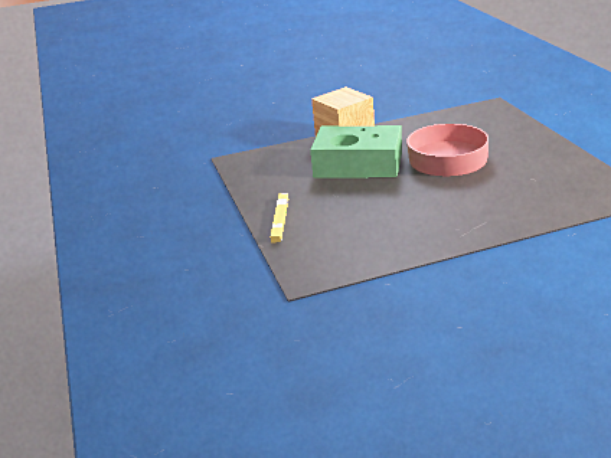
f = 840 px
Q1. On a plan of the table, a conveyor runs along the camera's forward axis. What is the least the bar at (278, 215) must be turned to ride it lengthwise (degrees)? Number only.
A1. 7

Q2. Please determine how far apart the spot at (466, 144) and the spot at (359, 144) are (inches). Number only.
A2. 5.2

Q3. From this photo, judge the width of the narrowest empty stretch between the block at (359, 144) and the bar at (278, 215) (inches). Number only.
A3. 2.1

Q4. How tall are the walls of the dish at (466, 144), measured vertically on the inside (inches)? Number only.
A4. 0.8

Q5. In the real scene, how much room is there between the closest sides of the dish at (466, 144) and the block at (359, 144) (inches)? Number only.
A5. 0.3

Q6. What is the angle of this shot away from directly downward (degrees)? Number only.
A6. 61

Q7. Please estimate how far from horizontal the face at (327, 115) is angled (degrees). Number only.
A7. 90

